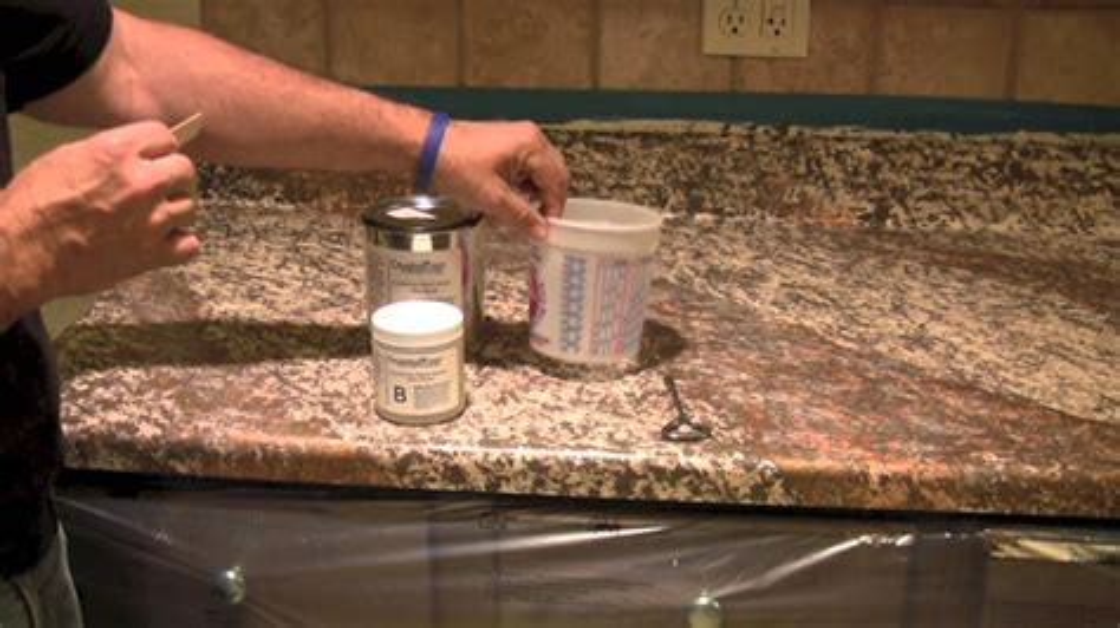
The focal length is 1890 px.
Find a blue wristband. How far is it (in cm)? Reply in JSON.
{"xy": [431, 152], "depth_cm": 178.3}
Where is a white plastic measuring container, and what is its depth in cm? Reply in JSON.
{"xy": [594, 282], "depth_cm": 169.2}
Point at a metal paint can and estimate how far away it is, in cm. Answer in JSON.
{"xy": [424, 256], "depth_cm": 170.1}
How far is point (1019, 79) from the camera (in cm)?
215.1
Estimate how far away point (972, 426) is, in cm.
166.4
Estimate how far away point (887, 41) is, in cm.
214.9
